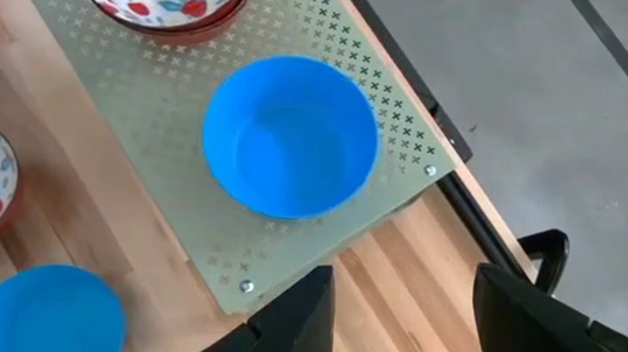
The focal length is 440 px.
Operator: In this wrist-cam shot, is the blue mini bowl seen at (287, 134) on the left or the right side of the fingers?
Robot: I'd say left.
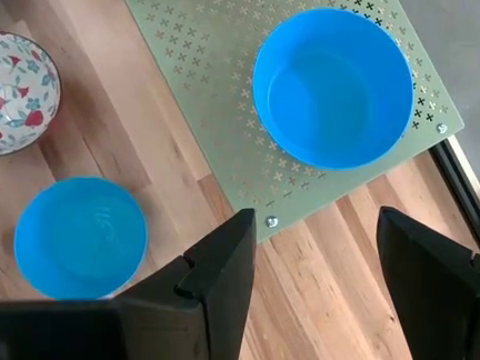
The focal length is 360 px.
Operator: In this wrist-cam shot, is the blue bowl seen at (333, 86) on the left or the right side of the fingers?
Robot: I'd say right.
